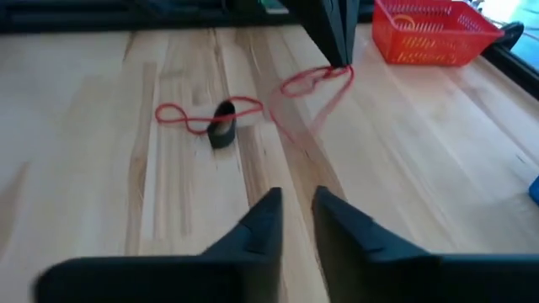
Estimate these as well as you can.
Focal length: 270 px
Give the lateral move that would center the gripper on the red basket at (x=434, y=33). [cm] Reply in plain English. Measured sideways from the fingers, the position of the red basket is 19.9 centimeters right.
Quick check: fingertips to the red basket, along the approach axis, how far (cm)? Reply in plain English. For the fingertips to be even with the red basket, the arm must advance 29.1 centimeters.
